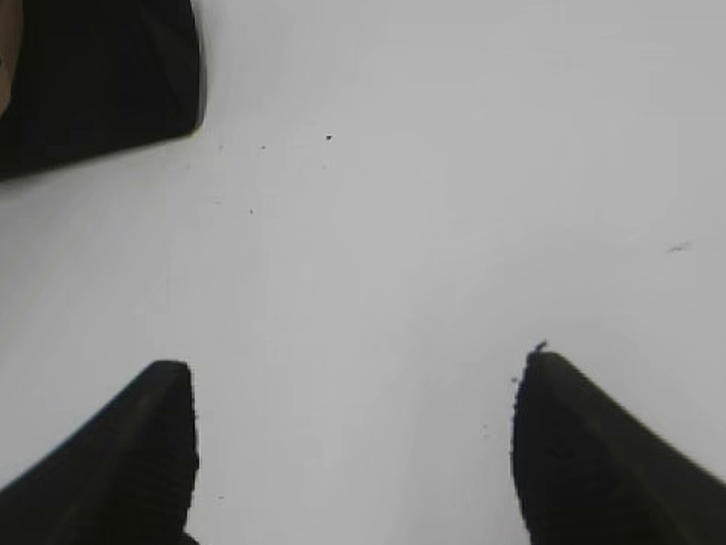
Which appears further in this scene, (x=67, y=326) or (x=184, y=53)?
(x=184, y=53)

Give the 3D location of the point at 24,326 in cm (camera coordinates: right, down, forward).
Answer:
(-18.6, 3.0, 41.0)

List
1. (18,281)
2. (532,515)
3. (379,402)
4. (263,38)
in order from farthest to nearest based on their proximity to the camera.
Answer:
(263,38), (18,281), (379,402), (532,515)

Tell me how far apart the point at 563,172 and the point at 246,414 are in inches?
8.40

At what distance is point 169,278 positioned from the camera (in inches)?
16.21

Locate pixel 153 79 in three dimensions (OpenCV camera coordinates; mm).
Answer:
(-129, -119, 456)

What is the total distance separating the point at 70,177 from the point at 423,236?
0.749 ft

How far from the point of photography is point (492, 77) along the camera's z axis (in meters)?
0.454

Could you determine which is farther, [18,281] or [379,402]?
[18,281]

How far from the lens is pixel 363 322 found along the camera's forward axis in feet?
1.240

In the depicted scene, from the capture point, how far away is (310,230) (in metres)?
0.414

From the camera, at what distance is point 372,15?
502 mm

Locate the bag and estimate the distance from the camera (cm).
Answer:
(74,64), 44.6 cm

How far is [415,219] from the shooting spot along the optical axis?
40.7 cm

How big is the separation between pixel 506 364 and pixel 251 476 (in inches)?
5.13

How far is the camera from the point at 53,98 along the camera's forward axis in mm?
456

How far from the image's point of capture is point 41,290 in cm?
42.1

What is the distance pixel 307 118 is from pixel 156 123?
9.8 centimetres
